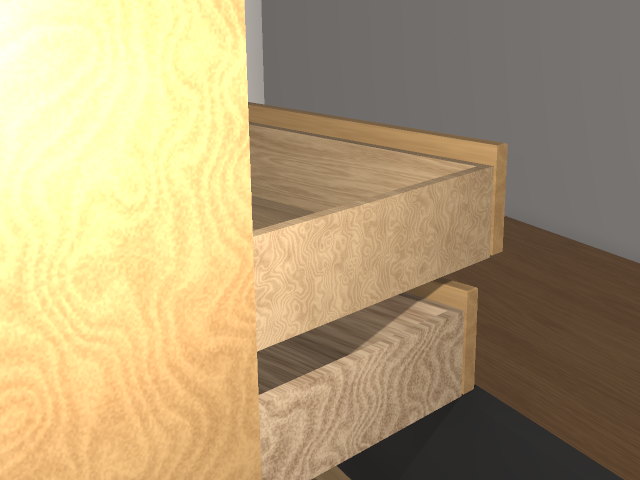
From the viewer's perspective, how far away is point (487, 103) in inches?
157.64

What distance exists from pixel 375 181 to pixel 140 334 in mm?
316

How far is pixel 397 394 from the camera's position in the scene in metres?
0.599

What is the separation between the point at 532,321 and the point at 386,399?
240.2cm

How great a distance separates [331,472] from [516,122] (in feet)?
10.727

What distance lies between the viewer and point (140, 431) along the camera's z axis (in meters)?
0.423

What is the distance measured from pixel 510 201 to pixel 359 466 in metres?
3.279

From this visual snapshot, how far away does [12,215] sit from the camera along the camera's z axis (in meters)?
0.356

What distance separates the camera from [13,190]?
0.354 m

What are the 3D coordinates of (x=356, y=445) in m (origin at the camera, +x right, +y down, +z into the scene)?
(0.022, 0.126, 0.580)

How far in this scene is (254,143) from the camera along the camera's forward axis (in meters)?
0.779

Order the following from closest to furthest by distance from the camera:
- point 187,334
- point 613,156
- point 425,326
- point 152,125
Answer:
point 152,125 < point 187,334 < point 425,326 < point 613,156

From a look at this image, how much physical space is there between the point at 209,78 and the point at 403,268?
0.700 ft

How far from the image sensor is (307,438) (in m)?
0.545

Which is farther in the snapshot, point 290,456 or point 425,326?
point 425,326

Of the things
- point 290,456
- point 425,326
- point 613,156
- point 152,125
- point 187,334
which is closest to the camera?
point 152,125

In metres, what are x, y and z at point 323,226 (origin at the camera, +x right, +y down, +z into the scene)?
(0.002, -0.007, 0.517)

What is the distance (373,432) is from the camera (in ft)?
1.934

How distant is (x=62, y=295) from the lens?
14.92 inches

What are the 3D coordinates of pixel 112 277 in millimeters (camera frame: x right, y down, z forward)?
(-87, 16, 395)

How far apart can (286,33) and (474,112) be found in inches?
68.21

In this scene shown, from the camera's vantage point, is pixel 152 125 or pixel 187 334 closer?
pixel 152 125
